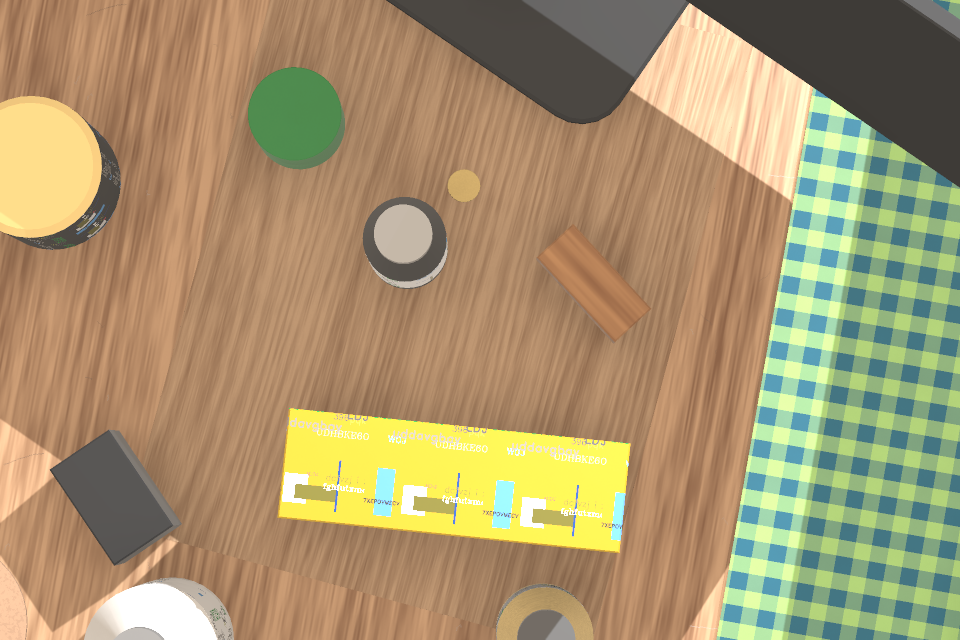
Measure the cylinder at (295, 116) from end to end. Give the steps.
Physical size ≈ 5.9 cm
Edges: (273, 72), (319, 164)
Apparent size = √((319 − 273)² + (164 − 72)²) = 103 px
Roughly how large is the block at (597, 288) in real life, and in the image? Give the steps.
Physical size ≈ 6.2 cm
Edges: (554, 241), (632, 325)
Apparent size = √((632 − 554)² + (325 − 241)²) = 115 px
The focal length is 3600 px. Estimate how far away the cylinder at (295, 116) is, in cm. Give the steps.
Depth = focal length × physical size / apparent size = 3600 × 5.9 / 103 = 206.2 cm
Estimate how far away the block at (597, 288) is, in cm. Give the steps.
Depth = focal length × physical size / apparent size = 3600 × 6.2 / 115 = 194.1 cm
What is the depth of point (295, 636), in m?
1.971
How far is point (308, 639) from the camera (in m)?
1.971
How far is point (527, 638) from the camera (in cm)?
186.1
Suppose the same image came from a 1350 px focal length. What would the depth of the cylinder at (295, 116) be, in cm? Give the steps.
Depth = focal length × physical size / apparent size = 1350 × 5.9 / 103 = 77.3 cm
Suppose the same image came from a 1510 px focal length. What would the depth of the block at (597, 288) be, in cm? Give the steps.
Depth = focal length × physical size / apparent size = 1510 × 6.2 / 115 = 81.4 cm
